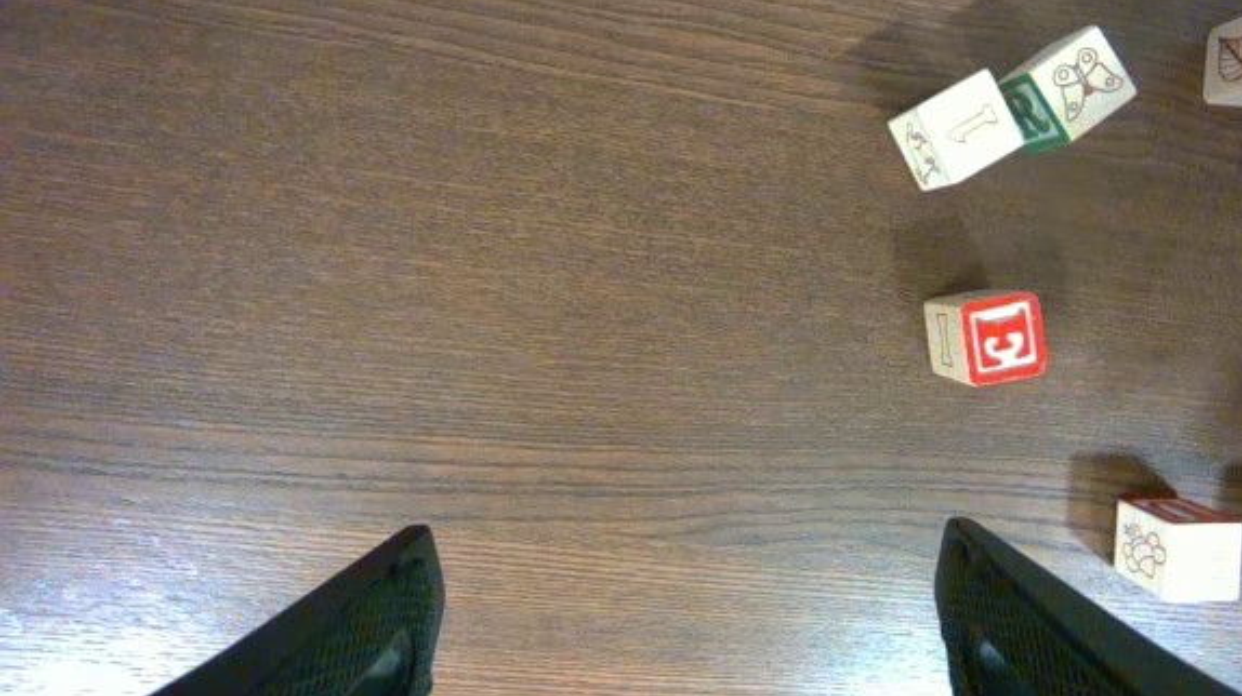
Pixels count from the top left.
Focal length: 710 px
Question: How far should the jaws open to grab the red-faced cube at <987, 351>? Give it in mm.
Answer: ~41 mm

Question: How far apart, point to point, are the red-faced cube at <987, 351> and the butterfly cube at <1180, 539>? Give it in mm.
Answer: ~109 mm

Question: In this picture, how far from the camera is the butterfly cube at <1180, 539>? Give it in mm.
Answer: ~264 mm

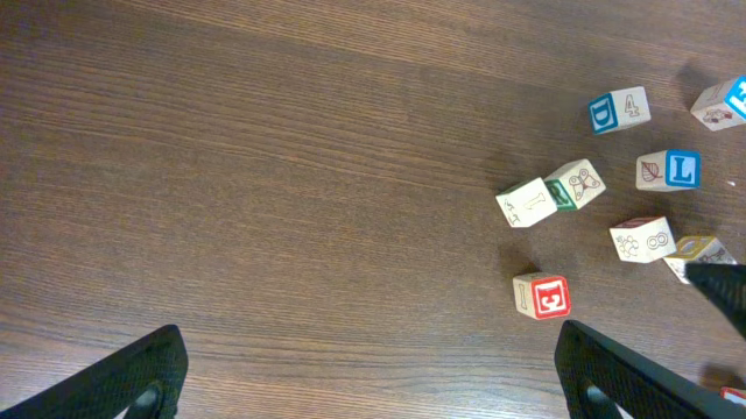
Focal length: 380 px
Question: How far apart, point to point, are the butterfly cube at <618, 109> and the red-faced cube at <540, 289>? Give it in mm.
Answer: ~162 mm

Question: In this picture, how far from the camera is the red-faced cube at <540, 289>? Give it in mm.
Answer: ~295 mm

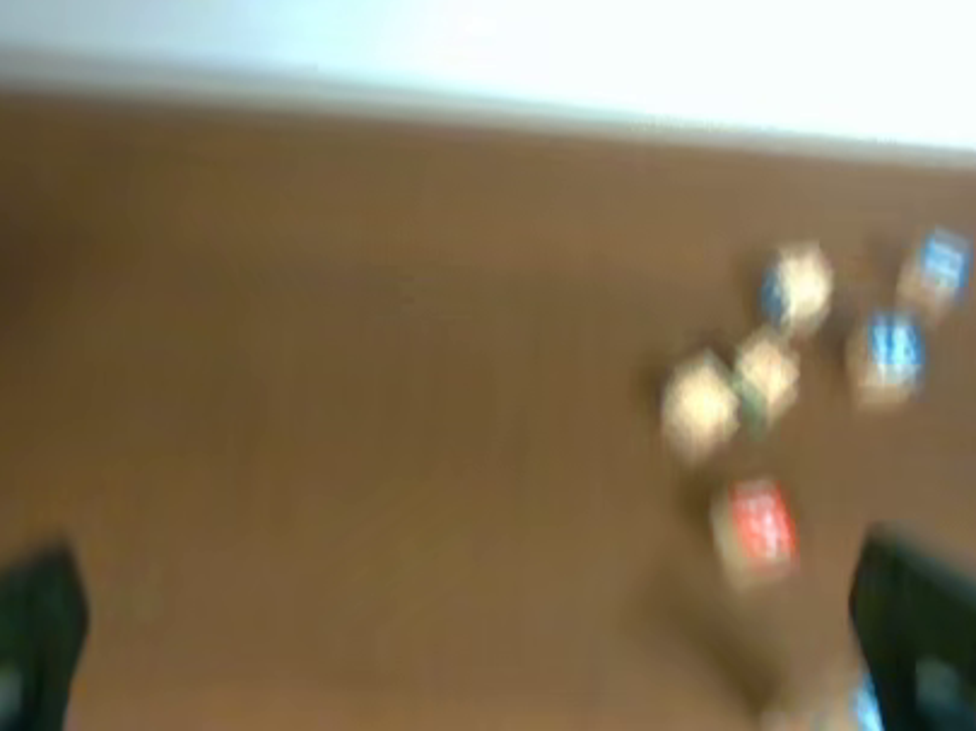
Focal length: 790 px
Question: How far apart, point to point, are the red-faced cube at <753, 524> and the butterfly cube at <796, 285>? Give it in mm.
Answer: ~167 mm

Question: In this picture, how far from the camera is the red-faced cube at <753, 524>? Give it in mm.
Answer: ~416 mm

